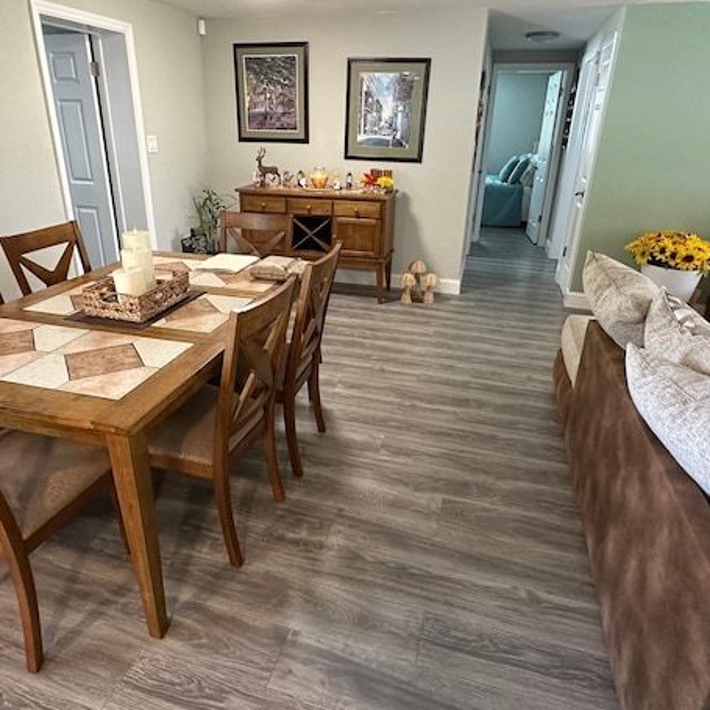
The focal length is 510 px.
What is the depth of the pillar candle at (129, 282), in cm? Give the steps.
Endpoints: (113, 282), (145, 282)
Real span ≈ 11.2 cm
Span in the image = 145 - 113 = 32 px
Distance = focal length · real span / span in the image = 510 · 11.2 / 32 = 178.5 cm
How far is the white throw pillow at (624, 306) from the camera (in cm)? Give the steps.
Endpoints: (619, 261), (620, 347)
Real span ≈ 29.6 cm
Span in the image = √((620 - 619)² + (347 - 261)²) = 86 px
Distance = focal length · real span / span in the image = 510 · 29.6 / 86 = 175.5 cm
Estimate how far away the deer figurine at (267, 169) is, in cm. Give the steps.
Endpoints: (259, 147), (273, 180)
Real span ≈ 31.1 cm
Span in the image = √((273 - 259)² + (180 - 147)²) = 36 px
Distance = focal length · real span / span in the image = 510 · 31.1 / 36 = 440.6 cm
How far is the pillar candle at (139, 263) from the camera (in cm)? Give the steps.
Endpoints: (147, 248), (147, 289)
Real span ≈ 14.4 cm
Span in the image = 289 - 248 = 41 px
Distance = focal length · real span / span in the image = 510 · 14.4 / 41 = 179.1 cm
